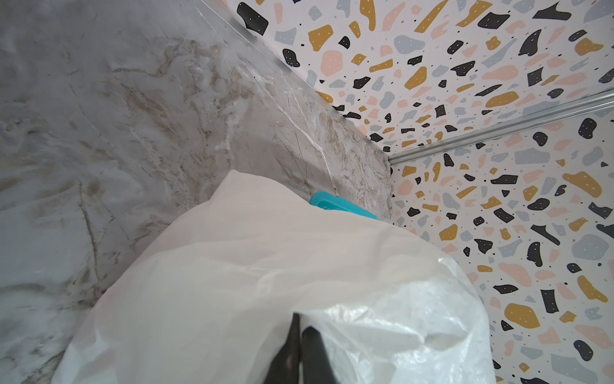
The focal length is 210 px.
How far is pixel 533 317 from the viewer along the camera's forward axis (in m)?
0.58

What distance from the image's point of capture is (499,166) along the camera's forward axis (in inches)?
25.90

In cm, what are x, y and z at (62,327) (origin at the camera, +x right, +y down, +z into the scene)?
(-21.2, 10.1, 18.9)

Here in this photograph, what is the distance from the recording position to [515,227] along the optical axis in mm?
621

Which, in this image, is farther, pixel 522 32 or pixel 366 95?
pixel 366 95

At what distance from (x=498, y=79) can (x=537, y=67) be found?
6.4 cm

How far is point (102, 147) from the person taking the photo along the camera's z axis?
0.22 metres

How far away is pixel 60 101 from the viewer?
0.20 m

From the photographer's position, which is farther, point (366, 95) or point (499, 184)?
point (499, 184)

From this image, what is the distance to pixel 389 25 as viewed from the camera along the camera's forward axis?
1.303 feet

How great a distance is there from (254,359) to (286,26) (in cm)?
48.5

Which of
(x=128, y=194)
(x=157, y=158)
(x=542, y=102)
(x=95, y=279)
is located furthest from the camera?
(x=542, y=102)

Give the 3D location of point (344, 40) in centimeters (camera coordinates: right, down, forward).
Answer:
(8.1, -30.2, 42.6)

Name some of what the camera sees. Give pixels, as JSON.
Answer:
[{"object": "film", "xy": [266, 282]}]

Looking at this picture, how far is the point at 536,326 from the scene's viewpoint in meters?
0.57

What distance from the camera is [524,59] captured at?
1.482ft

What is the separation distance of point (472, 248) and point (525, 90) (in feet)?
1.38

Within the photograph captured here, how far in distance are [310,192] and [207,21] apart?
1.034ft
